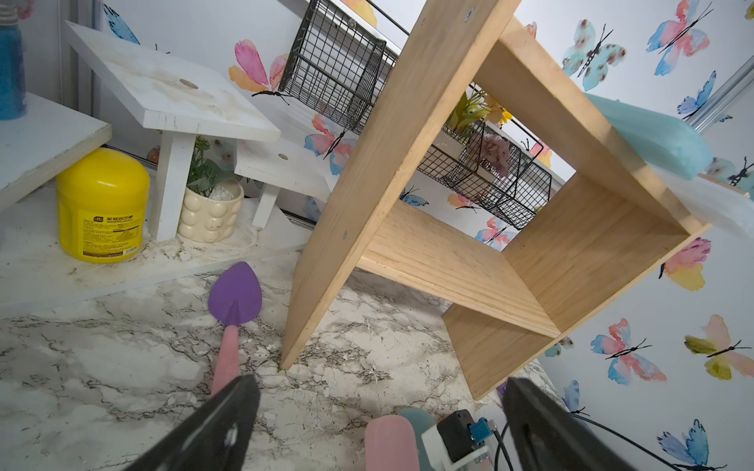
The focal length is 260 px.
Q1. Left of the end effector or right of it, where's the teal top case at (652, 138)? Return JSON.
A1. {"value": "right"}

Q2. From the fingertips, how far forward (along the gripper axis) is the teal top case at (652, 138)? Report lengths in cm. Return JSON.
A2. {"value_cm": 16.5}

